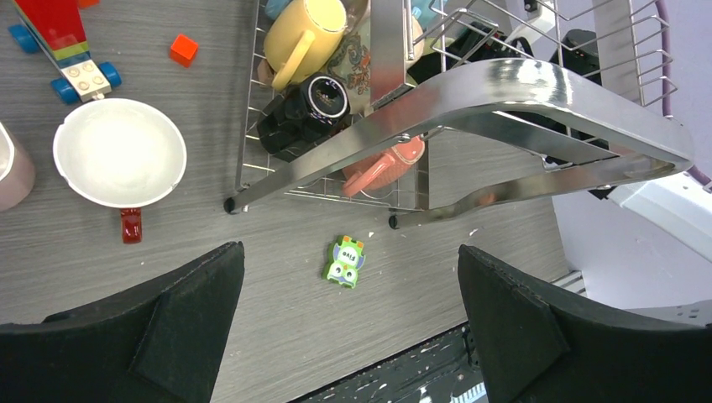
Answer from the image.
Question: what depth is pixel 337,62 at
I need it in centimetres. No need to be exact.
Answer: 47 centimeters

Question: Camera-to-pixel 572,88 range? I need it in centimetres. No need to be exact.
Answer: 15 centimeters

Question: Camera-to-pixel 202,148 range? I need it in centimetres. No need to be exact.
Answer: 47 centimeters

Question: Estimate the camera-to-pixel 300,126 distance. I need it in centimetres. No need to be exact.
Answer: 39 centimeters

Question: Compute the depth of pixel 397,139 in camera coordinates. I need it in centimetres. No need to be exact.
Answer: 18 centimeters

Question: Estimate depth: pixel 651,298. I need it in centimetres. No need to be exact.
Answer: 74 centimeters

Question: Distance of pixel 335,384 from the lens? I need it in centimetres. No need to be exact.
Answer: 52 centimeters

